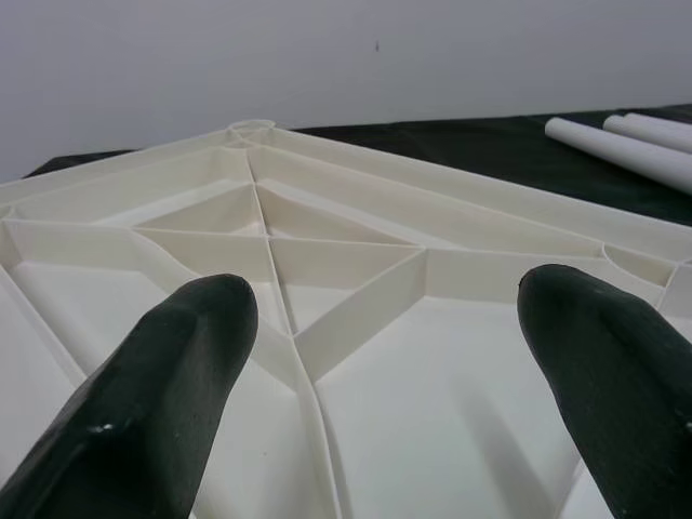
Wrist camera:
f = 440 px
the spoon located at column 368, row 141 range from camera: no spoon visible
